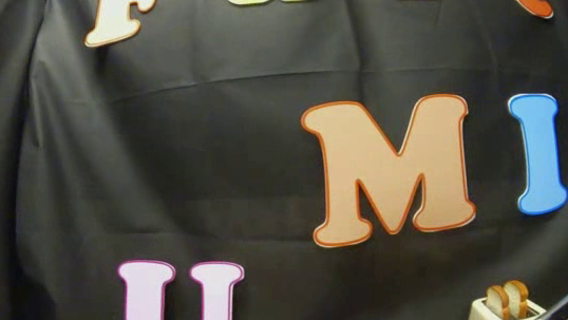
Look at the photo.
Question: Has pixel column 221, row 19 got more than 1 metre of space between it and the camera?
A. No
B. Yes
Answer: A. No

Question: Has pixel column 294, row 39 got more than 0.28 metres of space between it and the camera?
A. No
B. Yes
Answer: B. Yes

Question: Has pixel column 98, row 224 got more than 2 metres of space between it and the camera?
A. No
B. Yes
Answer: A. No

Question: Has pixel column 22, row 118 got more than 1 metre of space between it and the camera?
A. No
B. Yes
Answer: A. No

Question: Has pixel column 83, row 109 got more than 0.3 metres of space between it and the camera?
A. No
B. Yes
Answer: B. Yes

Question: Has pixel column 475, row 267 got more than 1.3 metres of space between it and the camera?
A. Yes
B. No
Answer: B. No

